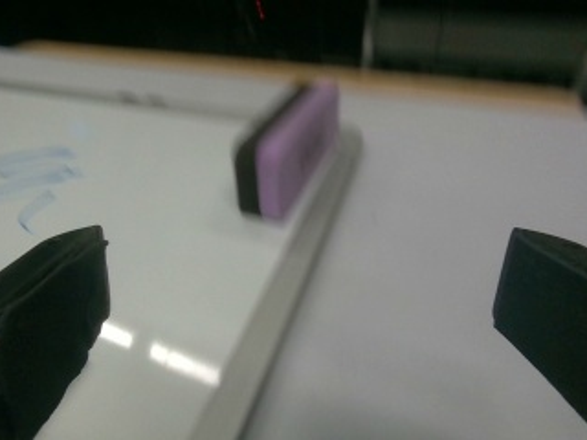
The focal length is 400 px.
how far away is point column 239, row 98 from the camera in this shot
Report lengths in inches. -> about 16.4 in
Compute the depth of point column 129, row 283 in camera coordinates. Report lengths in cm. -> about 20.8 cm
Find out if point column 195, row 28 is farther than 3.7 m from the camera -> no
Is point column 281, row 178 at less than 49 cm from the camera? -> yes
